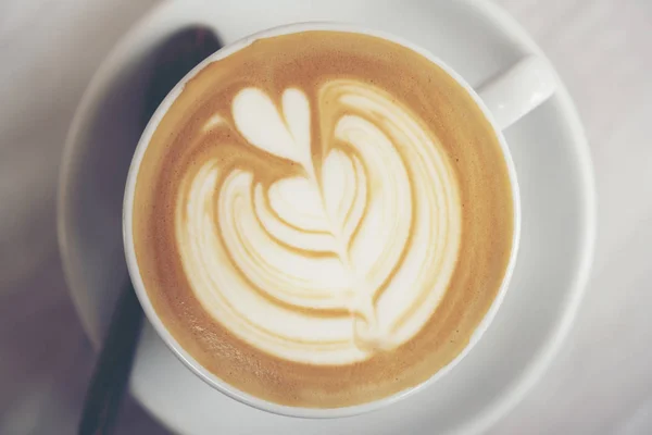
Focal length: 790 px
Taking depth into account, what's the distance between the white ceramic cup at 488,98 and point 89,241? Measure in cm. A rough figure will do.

11 cm

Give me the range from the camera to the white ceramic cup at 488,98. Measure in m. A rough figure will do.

0.20 m

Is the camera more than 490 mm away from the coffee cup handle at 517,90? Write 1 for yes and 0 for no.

0

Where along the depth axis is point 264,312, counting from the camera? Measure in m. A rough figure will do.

0.19 m

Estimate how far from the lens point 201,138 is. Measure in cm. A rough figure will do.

19 cm

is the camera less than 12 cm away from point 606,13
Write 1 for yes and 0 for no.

0

